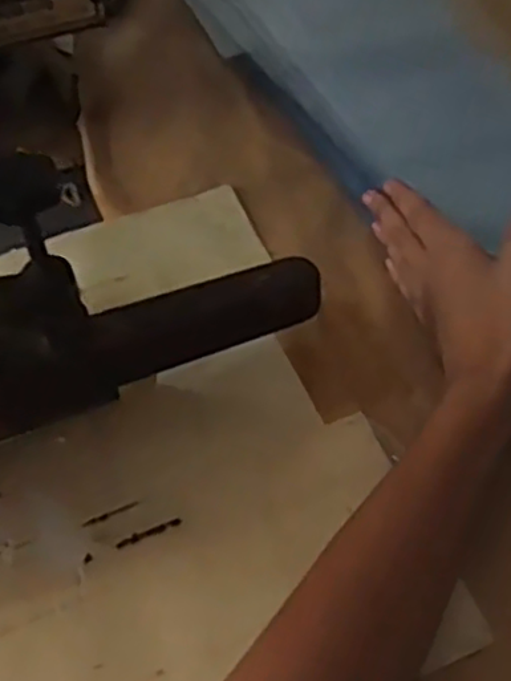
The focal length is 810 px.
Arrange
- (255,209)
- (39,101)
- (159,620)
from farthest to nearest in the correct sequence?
1. (39,101)
2. (255,209)
3. (159,620)

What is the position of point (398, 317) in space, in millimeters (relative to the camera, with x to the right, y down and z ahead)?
(85, -14, 476)

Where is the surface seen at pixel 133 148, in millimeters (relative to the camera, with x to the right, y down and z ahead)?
(-86, -137, 580)

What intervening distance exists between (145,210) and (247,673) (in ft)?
1.043

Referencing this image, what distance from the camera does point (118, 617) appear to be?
0.379 metres

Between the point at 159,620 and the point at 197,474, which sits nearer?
the point at 159,620

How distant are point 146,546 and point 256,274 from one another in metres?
0.144

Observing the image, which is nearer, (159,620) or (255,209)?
(159,620)

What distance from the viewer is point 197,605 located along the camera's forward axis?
0.381 meters

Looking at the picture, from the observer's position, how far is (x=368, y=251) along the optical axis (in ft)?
1.653

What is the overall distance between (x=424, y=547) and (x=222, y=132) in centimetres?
35.8

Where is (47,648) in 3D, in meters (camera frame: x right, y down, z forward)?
(-0.090, 0.135, 0.371)

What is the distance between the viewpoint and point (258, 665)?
311 mm

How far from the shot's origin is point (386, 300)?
48.3 centimetres

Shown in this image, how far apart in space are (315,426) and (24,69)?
0.373 meters

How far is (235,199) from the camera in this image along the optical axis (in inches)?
21.20

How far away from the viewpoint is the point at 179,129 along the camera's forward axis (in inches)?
23.33

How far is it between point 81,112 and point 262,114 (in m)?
0.131

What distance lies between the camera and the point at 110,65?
0.639 metres

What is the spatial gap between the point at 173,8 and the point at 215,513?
45.7cm

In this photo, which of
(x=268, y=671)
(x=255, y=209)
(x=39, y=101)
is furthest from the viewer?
(x=39, y=101)

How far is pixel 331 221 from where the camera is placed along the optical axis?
523 millimetres

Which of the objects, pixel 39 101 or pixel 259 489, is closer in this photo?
pixel 259 489
